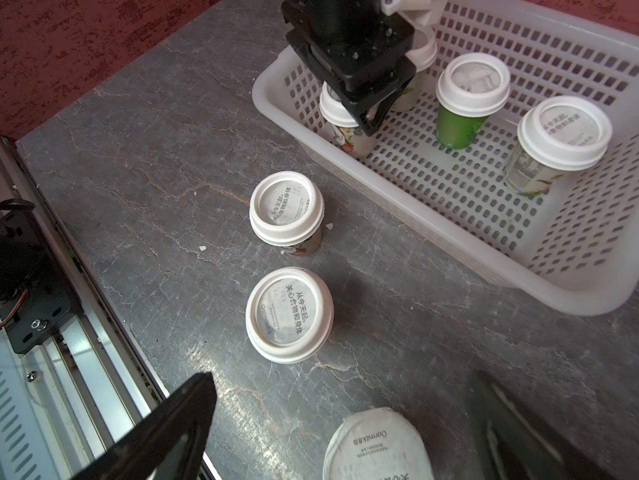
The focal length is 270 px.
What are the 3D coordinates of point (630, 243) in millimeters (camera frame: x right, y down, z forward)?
(210, 2, 168)

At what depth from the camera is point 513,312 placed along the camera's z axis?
25.7 centimetres

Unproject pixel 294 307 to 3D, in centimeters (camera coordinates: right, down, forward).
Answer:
(-2.1, 5.3, 22.8)

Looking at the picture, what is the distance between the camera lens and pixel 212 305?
31.1 centimetres

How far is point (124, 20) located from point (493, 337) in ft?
2.540

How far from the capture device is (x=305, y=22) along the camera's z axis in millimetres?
216

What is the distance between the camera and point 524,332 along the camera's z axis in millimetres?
248

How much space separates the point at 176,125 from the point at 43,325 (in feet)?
0.959

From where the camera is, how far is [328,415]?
25.2 centimetres

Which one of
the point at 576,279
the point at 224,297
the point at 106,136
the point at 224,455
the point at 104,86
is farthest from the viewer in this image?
the point at 104,86

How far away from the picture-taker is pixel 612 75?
244 millimetres

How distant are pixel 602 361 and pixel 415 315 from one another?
0.166m

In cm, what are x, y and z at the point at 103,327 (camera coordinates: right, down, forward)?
(-24.5, 9.3, 32.3)

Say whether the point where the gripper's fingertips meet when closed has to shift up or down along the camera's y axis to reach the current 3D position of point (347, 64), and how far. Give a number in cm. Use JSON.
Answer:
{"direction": "up", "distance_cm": 17.3}

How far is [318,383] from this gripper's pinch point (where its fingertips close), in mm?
186

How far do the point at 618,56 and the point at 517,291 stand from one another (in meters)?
0.229

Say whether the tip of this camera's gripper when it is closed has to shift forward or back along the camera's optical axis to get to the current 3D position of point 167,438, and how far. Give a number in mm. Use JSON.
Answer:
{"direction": "back", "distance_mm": 17}

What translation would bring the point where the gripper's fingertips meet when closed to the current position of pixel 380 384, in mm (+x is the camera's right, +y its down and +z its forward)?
(52, 78, 158)

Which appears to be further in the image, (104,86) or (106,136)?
(104,86)

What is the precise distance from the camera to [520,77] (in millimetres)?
298

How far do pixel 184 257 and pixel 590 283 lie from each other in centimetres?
38.6

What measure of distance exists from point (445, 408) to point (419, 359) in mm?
42

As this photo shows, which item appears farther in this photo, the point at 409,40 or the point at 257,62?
the point at 257,62

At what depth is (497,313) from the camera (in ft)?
0.849

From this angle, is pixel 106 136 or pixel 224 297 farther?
pixel 106 136

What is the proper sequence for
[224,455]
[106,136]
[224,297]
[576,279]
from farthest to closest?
[106,136]
[224,297]
[224,455]
[576,279]

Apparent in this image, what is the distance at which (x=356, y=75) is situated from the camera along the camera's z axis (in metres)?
0.201
